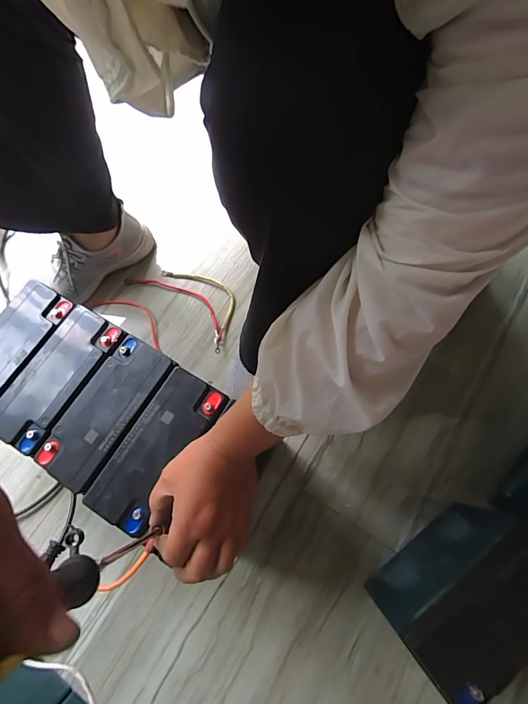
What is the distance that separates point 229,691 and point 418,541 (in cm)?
33.1

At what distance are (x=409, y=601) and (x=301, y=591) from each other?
169 mm

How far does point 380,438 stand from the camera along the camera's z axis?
1.865 ft

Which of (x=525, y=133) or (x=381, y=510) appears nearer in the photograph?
(x=525, y=133)

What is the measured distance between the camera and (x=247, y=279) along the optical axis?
0.66 m

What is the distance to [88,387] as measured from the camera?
1.379 ft

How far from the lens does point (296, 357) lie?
9.86 inches

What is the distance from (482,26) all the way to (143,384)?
15.79 inches

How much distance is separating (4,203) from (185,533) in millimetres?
466

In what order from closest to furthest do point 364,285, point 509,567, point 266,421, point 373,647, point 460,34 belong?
1. point 460,34
2. point 364,285
3. point 266,421
4. point 509,567
5. point 373,647

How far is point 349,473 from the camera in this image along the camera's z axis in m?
0.56

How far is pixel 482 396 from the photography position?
0.61 m

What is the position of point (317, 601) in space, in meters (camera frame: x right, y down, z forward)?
(0.077, 0.360, 0.500)

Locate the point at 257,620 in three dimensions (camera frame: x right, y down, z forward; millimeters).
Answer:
(-9, 382, 493)

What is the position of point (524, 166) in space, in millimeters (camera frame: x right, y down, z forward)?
(112, -80, 149)

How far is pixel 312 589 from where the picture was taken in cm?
50.4

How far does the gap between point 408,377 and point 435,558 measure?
313 millimetres

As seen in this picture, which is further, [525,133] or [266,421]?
[266,421]

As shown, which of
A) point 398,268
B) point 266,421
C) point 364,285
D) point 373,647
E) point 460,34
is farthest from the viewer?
point 373,647

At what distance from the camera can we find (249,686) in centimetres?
47.1

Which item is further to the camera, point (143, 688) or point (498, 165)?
point (143, 688)

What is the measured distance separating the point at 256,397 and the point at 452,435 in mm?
444

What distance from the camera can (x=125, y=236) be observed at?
0.61 m
